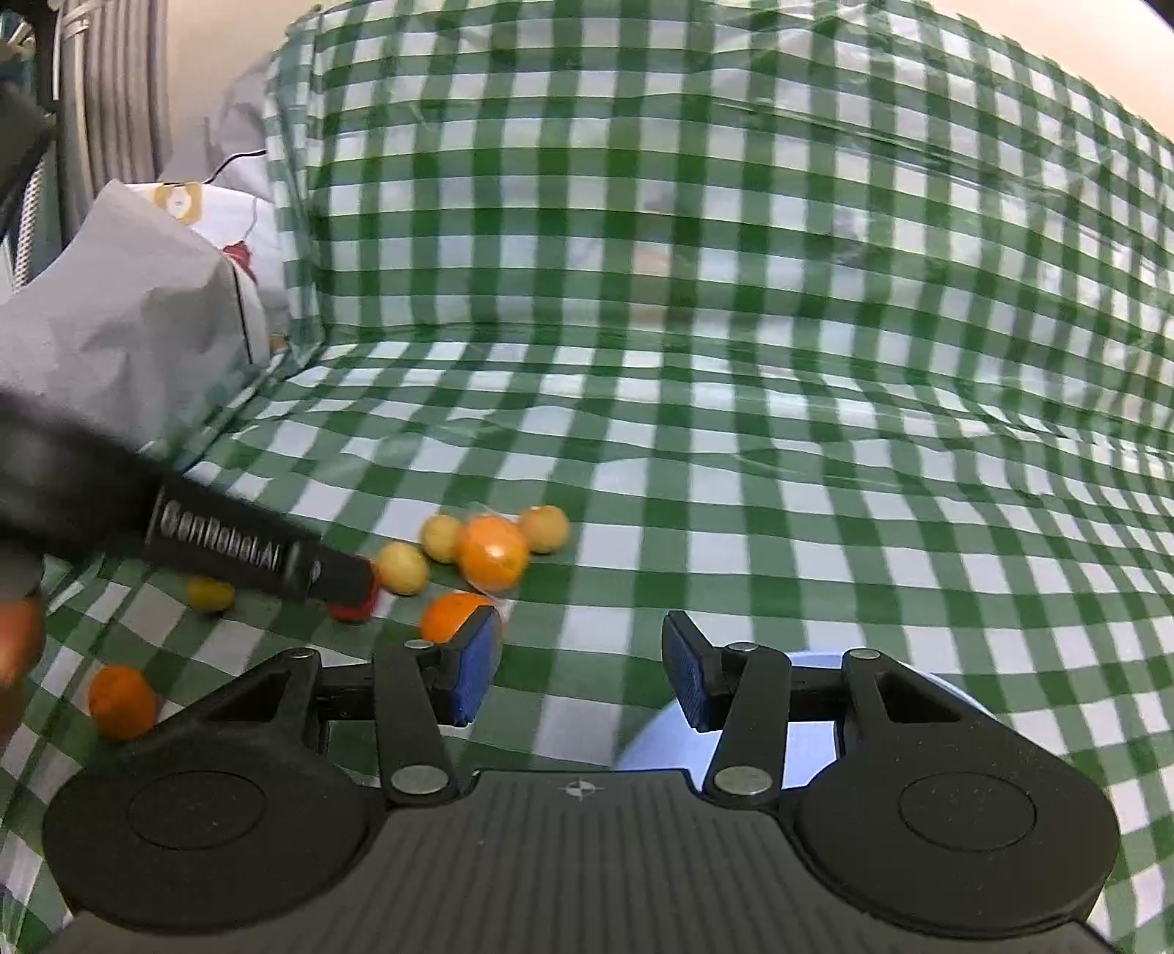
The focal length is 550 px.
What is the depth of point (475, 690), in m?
0.10
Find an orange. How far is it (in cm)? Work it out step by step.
Position in the image: (491, 548)
Opposite edges: (460, 537), (525, 570)
Size in the image = sqrt((525 - 460)^2 + (570 - 537)^2) = 73 px
True size: about 3.7 cm
Depth = focal length * true size / size in the image = 550 * 3.7 / 73 = 27.9 cm
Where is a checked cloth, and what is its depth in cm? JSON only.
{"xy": [800, 296], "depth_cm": 45.7}
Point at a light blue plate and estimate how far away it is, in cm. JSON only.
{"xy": [666, 743], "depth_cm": 19.3}
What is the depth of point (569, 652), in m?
0.26
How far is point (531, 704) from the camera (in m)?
0.23
